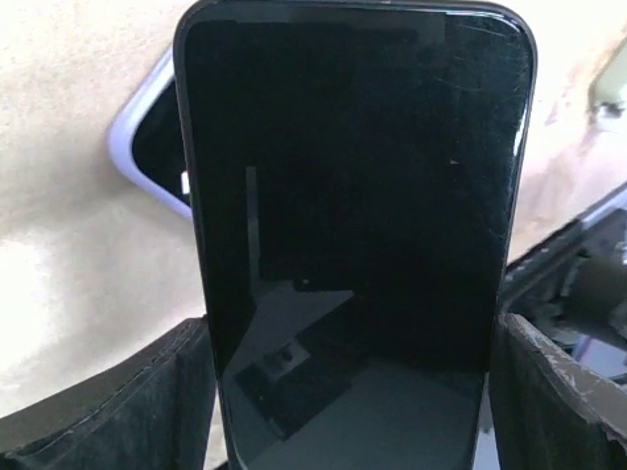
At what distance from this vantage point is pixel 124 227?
0.662 ft

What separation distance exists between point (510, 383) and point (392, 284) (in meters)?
0.035

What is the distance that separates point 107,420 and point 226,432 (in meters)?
0.078

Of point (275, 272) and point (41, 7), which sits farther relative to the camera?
point (41, 7)

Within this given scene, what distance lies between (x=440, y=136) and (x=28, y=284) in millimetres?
140

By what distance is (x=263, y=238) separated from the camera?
0.421 feet

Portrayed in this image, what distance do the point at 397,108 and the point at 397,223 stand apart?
26 millimetres

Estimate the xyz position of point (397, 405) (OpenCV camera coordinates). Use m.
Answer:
(0.023, 0.046, 0.151)

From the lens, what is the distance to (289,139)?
11.6 cm

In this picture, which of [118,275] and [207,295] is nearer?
[207,295]

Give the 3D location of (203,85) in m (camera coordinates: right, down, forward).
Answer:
(-0.021, -0.029, 0.112)

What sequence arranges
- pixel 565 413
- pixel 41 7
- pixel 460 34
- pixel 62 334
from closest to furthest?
1. pixel 565 413
2. pixel 460 34
3. pixel 41 7
4. pixel 62 334

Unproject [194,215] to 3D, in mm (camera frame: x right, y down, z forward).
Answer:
(-25, -4, 127)

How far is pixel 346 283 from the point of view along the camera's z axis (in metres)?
0.133

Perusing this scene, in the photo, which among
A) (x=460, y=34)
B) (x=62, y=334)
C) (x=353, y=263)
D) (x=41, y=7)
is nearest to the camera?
(x=460, y=34)

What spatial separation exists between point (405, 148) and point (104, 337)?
0.141 meters

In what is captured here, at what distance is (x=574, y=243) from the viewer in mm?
428

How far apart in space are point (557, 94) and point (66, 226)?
309 millimetres

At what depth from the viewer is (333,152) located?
11.7 centimetres

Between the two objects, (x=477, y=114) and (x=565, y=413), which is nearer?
(x=565, y=413)

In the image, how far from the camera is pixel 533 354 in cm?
10.4

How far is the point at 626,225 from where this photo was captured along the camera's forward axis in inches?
19.19

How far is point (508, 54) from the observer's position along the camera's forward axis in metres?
0.106
